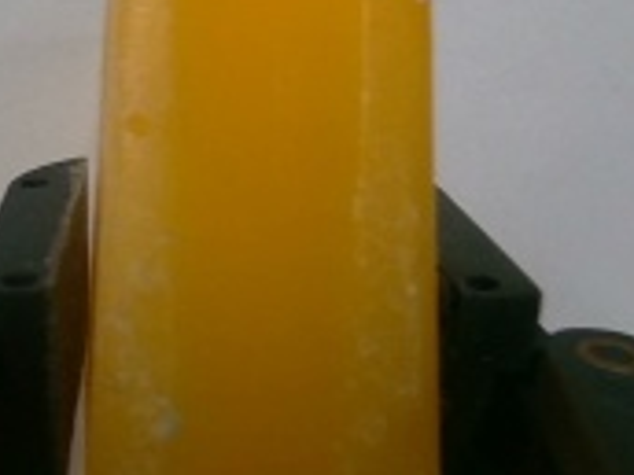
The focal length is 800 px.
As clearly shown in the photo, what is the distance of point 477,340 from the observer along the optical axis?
3.29 inches

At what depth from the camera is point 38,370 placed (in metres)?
0.075

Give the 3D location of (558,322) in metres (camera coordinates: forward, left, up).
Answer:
(0.151, -0.041, -0.015)

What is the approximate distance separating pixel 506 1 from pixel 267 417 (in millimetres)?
114

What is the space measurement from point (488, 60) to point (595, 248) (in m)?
0.039

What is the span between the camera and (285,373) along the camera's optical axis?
0.071 meters

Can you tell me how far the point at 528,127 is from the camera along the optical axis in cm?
15.6

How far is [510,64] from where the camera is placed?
0.157m

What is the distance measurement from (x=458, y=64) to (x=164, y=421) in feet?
0.345

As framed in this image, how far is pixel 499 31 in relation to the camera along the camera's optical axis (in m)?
0.158

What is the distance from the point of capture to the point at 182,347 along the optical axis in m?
0.070

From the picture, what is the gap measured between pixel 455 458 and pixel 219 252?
3.6 cm

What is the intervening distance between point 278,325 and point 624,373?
0.107 feet

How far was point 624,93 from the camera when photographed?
16.3 centimetres

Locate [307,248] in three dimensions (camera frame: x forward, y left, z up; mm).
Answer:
(73, 1, -1)

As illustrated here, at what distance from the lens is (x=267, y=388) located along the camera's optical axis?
7.1 cm

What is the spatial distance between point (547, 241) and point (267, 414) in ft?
0.312

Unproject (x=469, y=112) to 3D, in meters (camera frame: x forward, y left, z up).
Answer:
(0.153, -0.027, 0.023)
